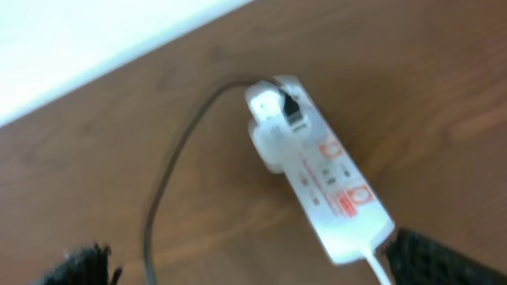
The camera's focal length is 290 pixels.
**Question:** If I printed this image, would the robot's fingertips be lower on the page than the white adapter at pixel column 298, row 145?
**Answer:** Yep.

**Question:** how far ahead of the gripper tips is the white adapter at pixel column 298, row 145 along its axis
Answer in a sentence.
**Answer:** I'd say 17.7 cm.

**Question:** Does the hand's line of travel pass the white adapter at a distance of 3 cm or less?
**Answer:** Nope.

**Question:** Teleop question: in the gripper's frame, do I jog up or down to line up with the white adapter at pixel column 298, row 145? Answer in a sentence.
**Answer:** Move down.

